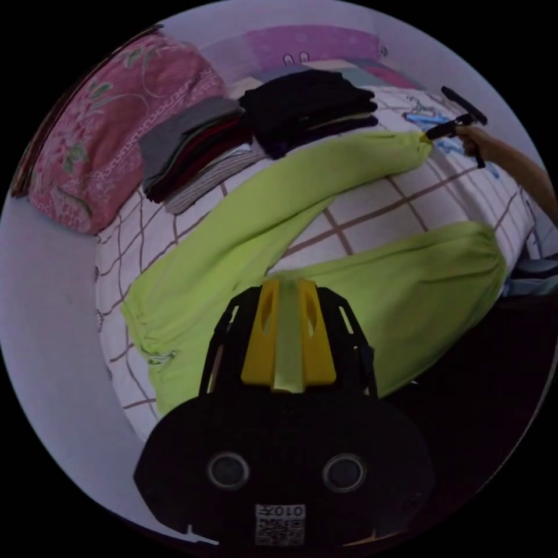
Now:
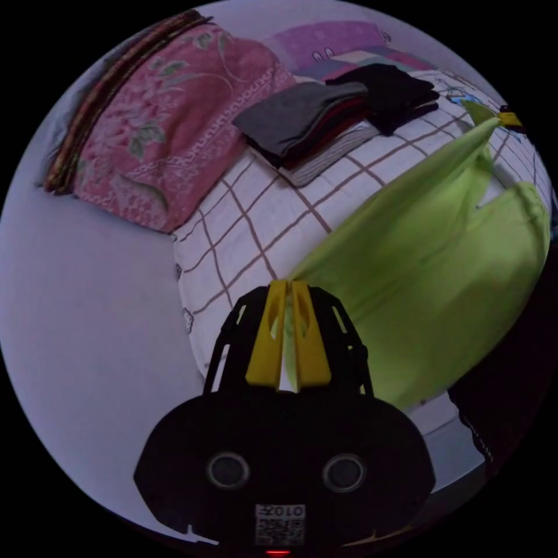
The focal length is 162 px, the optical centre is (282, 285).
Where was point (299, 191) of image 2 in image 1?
[175, 218]
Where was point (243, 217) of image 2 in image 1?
[140, 234]
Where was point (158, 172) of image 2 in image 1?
[83, 186]
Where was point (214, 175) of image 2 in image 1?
[130, 186]
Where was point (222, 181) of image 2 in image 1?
[137, 190]
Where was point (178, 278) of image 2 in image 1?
[96, 281]
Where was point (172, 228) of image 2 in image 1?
[97, 230]
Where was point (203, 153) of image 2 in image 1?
[118, 168]
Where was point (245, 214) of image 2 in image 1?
[142, 231]
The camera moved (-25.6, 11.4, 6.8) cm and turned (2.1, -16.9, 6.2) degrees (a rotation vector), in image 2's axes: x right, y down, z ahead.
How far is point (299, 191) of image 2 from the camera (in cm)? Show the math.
Same point in image 1: (175, 218)
Lens distortion: too large to triangulate
Estimated depth ~ 41.8 cm
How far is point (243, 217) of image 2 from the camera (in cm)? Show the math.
Same point in image 1: (140, 234)
Lens distortion: too large to triangulate
Estimated depth ~ 52.1 cm
